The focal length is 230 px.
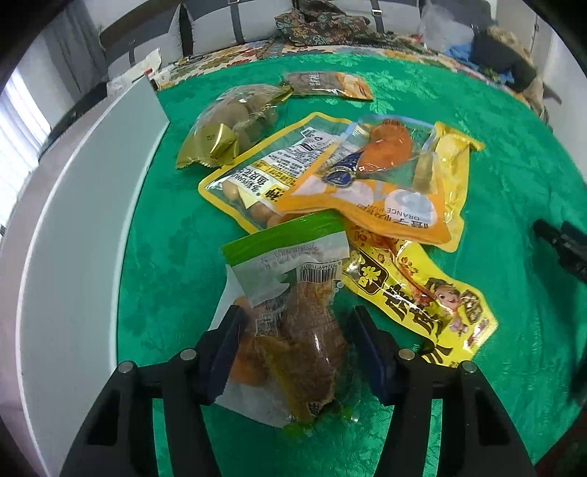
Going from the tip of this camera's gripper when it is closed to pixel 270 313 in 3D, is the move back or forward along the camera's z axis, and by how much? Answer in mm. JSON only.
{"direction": "back", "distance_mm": 26}

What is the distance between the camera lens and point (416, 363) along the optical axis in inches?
2.52

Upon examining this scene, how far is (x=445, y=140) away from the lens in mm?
164

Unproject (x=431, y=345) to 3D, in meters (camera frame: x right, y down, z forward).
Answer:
(0.084, 0.058, 0.113)

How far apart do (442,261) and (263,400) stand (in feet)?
0.498

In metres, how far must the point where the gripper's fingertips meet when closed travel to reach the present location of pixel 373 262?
0.057

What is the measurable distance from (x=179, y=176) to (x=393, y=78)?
362 millimetres

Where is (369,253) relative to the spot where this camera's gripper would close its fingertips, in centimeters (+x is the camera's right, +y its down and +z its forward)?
(4.7, -3.3, 0.9)

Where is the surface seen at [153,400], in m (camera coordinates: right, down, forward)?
(-0.106, 0.111, 0.115)

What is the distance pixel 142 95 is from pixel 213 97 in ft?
0.411

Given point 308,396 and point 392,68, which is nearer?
point 308,396

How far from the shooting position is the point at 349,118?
0.218m

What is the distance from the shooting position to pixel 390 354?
0.071m

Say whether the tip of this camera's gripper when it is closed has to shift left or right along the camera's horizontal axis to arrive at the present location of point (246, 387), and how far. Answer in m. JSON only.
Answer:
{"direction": "left", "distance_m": 0.030}

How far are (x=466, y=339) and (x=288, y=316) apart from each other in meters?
0.118

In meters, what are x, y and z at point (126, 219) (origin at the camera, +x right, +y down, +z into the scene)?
(-0.174, -0.033, 0.181)

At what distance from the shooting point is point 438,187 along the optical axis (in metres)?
0.140

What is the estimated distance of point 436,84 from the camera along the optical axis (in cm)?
26.7

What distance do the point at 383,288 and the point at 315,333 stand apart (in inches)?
2.35

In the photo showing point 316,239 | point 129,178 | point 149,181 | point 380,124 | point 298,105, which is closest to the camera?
point 316,239

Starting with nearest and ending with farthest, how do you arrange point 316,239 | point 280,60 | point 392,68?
point 316,239, point 392,68, point 280,60

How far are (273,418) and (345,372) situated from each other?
5.8 cm

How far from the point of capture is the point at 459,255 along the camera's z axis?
0.456 ft

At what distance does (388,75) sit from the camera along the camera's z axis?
278 mm

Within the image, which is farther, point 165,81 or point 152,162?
point 165,81

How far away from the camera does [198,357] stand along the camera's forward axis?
2.68 inches

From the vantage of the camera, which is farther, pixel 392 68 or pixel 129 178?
pixel 392 68
